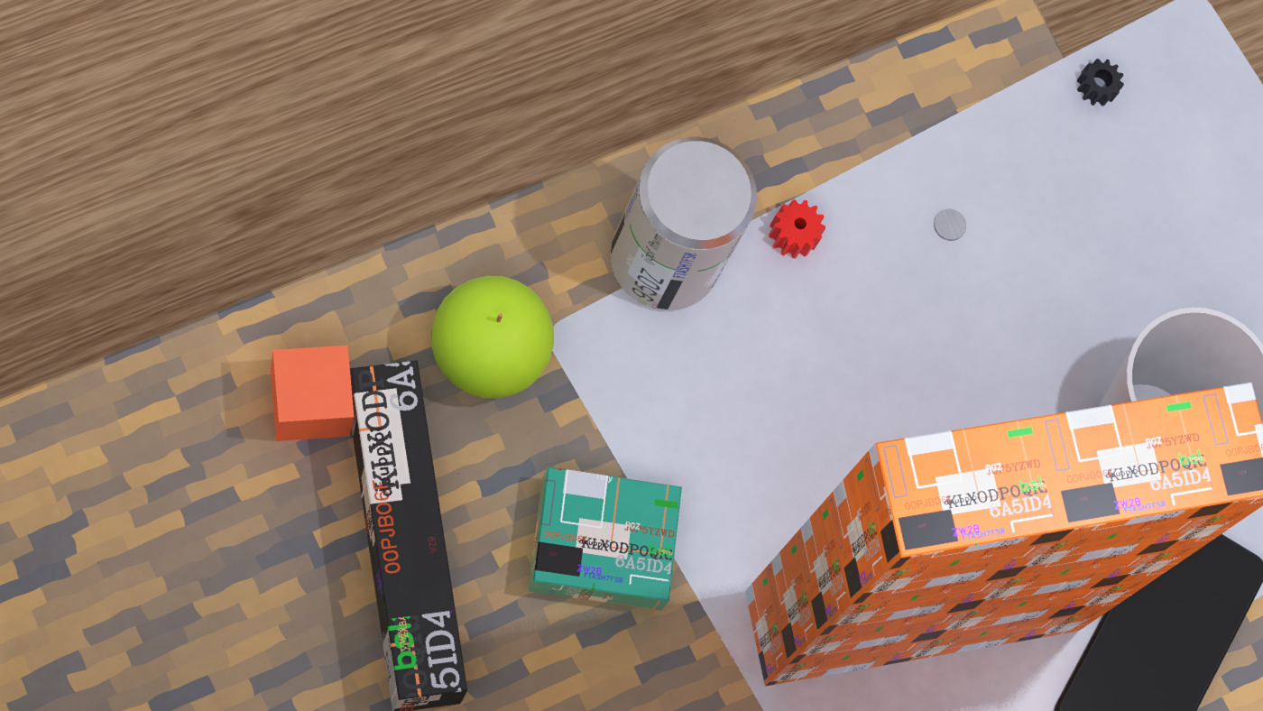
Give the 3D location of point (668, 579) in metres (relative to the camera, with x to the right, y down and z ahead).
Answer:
(0.021, 0.126, 1.699)

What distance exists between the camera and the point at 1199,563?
5.804 feet

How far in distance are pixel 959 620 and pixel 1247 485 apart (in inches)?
9.23

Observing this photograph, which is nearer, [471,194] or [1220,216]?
[1220,216]

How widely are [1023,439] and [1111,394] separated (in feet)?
1.06

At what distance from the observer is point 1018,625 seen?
5.529 feet

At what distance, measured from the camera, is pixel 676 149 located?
5.484 feet

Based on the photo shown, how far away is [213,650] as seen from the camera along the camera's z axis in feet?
5.50

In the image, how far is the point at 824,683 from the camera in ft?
5.66

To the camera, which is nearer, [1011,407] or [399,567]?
[399,567]

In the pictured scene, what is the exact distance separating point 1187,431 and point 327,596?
51.6 centimetres

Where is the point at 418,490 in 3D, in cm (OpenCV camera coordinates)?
(-11.8, 7.5, 167.6)

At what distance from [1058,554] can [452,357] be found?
1.277 feet

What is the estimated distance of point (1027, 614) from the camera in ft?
5.42

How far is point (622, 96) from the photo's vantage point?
2629mm

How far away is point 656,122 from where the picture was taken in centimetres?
262.7

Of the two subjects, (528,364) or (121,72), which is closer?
(528,364)
